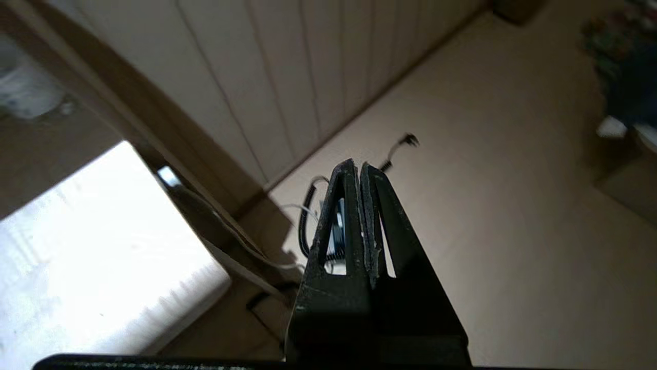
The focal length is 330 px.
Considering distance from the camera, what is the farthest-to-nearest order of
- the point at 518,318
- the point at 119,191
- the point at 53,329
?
the point at 518,318 → the point at 119,191 → the point at 53,329

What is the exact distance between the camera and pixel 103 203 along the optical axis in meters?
0.397

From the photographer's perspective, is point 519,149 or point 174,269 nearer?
point 174,269

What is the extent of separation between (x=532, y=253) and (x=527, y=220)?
92mm

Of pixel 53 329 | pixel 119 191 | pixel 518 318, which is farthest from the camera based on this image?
pixel 518 318

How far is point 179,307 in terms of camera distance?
34.2cm

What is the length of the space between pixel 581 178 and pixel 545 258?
0.305m

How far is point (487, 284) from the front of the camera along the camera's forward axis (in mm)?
879

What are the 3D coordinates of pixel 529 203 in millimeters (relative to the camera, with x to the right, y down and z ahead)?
(586, 51, 959)

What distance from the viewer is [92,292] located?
0.350 metres

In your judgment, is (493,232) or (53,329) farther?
(493,232)

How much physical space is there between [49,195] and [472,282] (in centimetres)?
90.4

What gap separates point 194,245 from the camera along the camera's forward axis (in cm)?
37.0

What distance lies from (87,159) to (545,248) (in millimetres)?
1063

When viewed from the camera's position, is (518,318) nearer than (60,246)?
No

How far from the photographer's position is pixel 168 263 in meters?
0.362

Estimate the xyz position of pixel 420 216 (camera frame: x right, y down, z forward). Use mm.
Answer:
(257, 86, 934)

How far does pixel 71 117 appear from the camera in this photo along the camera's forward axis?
45.0 centimetres

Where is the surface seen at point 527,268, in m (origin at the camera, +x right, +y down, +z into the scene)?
(0.542, 0.225, 0.898)

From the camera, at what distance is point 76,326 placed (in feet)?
1.101

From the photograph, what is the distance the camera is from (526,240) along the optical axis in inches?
36.30

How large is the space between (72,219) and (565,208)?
1.148m

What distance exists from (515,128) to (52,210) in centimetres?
115.4
